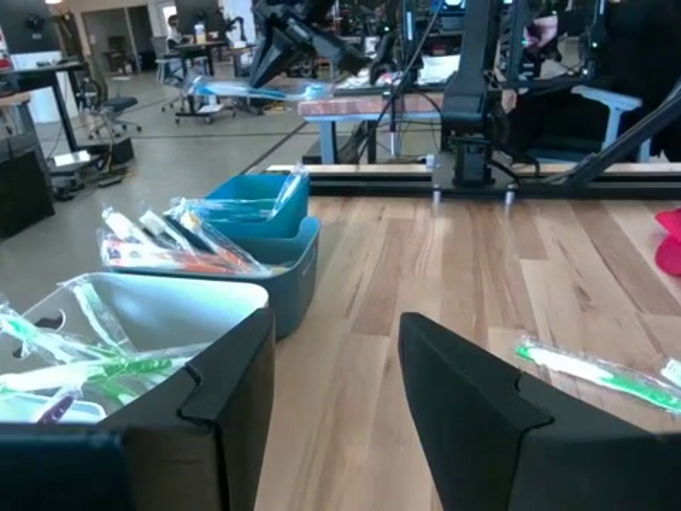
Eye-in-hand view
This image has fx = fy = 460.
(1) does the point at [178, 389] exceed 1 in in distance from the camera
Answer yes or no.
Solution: yes
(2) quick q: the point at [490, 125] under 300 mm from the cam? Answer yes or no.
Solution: no
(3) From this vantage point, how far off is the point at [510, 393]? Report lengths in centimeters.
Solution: 7.0 cm
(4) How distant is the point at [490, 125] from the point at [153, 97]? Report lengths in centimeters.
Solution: 536.1 cm
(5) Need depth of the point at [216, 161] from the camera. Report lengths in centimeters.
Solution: 408.1 cm
